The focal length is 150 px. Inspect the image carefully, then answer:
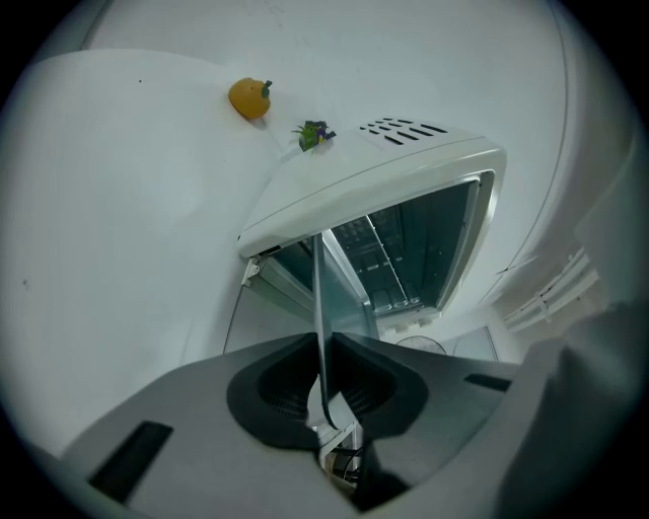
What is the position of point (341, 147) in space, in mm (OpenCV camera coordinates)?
(24, -147, 175)

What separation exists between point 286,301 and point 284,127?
436 millimetres

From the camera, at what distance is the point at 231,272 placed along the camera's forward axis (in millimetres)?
134

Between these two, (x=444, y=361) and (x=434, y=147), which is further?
(x=434, y=147)

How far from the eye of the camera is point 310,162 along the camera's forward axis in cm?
19.0

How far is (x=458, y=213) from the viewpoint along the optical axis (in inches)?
4.94

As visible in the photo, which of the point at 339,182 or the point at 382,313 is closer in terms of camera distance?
the point at 339,182

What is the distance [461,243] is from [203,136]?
348 mm

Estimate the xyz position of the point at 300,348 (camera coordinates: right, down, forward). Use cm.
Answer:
(-1.3, 5.1, 8.0)

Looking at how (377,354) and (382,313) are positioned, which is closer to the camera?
(377,354)

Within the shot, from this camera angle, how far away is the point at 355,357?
7.2 cm

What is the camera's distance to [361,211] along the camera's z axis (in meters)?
0.11

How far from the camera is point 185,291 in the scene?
93 mm

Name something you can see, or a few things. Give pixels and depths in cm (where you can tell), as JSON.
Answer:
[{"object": "wire rack", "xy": [385, 268]}, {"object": "boxy white toaster oven", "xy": [365, 182], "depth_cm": 9.6}]

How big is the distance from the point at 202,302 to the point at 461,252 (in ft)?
0.90

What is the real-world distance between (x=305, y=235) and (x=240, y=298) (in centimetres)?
8.5

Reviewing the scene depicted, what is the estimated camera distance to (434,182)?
8.5 cm

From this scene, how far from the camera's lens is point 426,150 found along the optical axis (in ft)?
0.28
